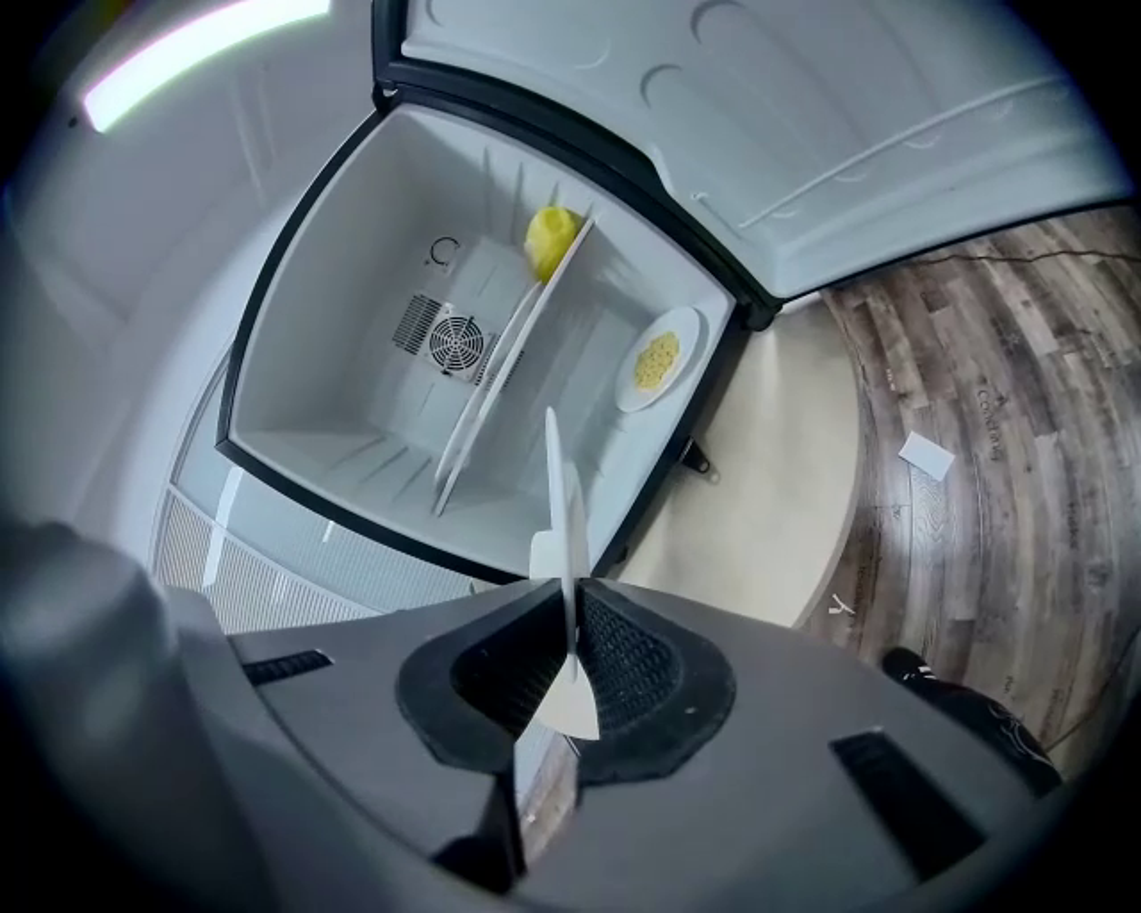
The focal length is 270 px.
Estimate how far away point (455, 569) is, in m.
0.249
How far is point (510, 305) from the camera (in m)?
0.384
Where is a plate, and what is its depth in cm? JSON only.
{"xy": [683, 321], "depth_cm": 29.6}
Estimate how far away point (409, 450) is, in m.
0.375
